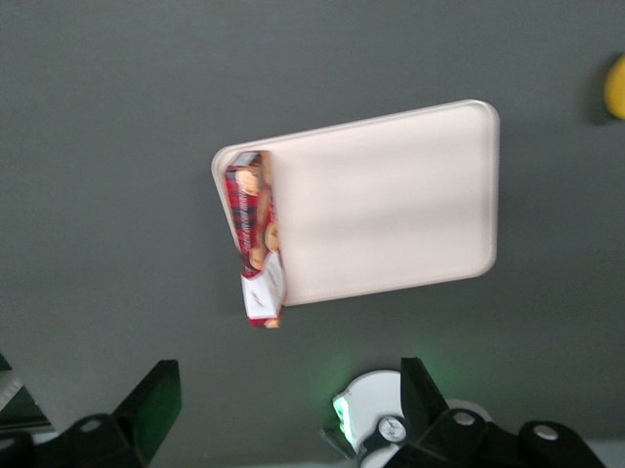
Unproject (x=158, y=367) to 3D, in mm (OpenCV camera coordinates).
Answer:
(-58, 48, 140)

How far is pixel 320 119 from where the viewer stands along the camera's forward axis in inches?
19.09

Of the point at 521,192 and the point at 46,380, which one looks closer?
the point at 521,192

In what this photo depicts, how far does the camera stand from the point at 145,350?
2.115 ft

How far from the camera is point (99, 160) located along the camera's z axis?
19.77 inches

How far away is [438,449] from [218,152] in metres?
0.467

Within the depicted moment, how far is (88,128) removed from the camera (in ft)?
1.586

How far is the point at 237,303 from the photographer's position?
24.02 inches

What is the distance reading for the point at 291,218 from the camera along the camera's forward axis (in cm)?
54.7

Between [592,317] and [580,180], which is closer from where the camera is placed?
[580,180]

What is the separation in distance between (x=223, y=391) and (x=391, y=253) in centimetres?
39.9

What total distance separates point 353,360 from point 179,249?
1.142 feet

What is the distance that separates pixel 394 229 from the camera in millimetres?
557

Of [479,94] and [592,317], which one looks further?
[592,317]

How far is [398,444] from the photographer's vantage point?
0.663 meters

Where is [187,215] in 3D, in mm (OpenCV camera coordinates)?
(-182, -33, 541)

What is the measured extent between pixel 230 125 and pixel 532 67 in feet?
1.248
